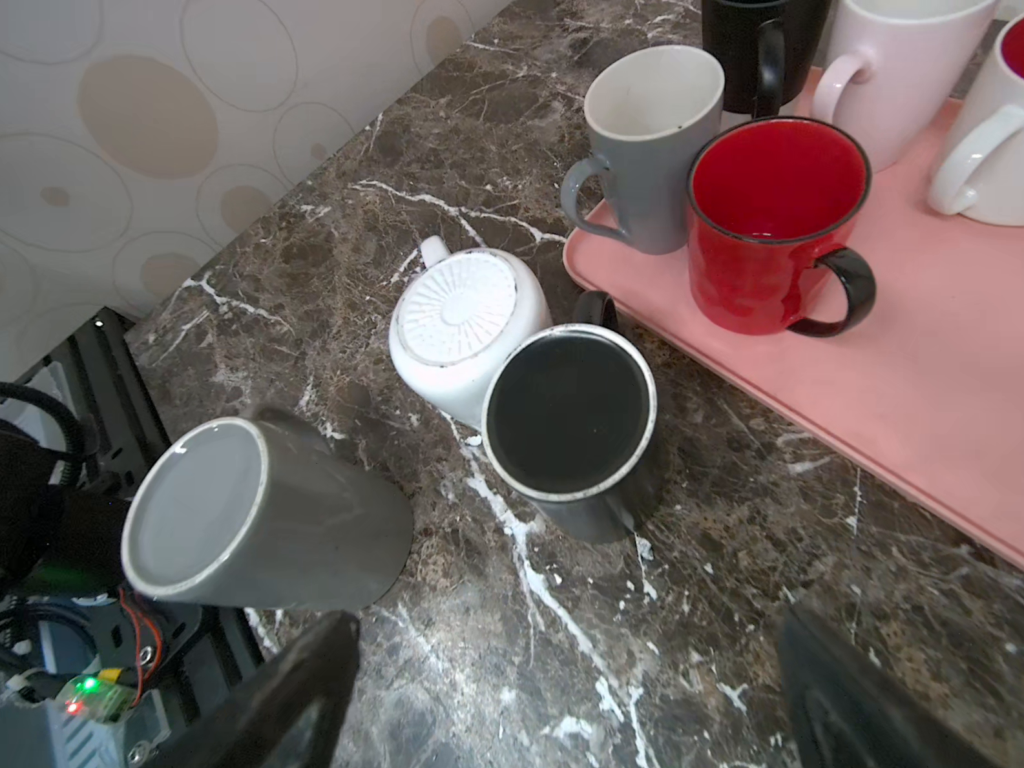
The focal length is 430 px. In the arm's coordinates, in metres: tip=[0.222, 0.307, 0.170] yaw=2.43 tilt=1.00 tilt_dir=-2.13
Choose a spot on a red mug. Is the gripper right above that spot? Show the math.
Red mug: pixel (780, 179)
Where the gripper would land: (636, 644)
Offset right in the picture ≈ 0.109 m
Offset up in the picture ≈ 0.230 m
Picture right, in the arm's axes = (cos(yaw), sin(yaw)) = (cos(2.43), sin(2.43)) = (-0.757, 0.653)
Picture up, in the arm's axes = (-sin(yaw), cos(yaw)) = (-0.653, -0.757)
Move = offset right × picture right + offset up × picture up = 0.109 × (-0.757, 0.653) + 0.230 × (-0.653, -0.757) = (-0.233, -0.103) m
Target = tip + move = (0.222, 0.307) + (-0.233, -0.103) = (-0.011, 0.204) m
Length of the move = √((-0.233)² + (-0.103)²) = 0.255 m
Lined up (within 0.02 m)? 0.255 ≥ 0.02, so no
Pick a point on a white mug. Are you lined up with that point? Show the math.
White mug: pixel (470, 311)
Where the gripper would land: (636, 644)
Offset right in the picture ≈ -0.071 m
Offset up in the picture ≈ 0.148 m
Picture right, in the arm's axes = (cos(yaw), sin(yaw)) = (cos(2.43), sin(2.43)) = (-0.757, 0.653)
Picture up, in the arm's axes = (-sin(yaw), cos(yaw)) = (-0.653, -0.757)
Move = offset right × picture right + offset up × picture up = -0.071 × (-0.757, 0.653) + 0.148 × (-0.653, -0.757) = (-0.043, -0.158) m
Target = tip + move = (0.222, 0.307) + (-0.043, -0.158) = (0.179, 0.149) m
Length of the move = √((-0.043)² + (-0.158)²) = 0.164 m
Lined up (within 0.02 m)? 0.164 ≥ 0.02, so no
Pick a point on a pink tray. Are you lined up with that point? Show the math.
Pink tray: pixel (1003, 389)
Where the gripper would land: (636, 644)
Offset right in the picture ≈ 0.208 m
Offset up in the picture ≈ 0.115 m
Picture right, in the arm's axes = (cos(yaw), sin(yaw)) = (cos(2.43), sin(2.43)) = (-0.757, 0.653)
Picture up, in the arm's axes = (-sin(yaw), cos(yaw)) = (-0.653, -0.757)
Move = offset right × picture right + offset up × picture up = 0.208 × (-0.757, 0.653) + 0.115 × (-0.653, -0.757) = (-0.233, 0.049) m
Target = tip + move = (0.222, 0.307) + (-0.233, 0.049) = (-0.011, 0.356) m
Length of the move = √((-0.233)² + 0.049²) = 0.238 m
Lined up (within 0.02 m)? 0.238 ≥ 0.02, so no
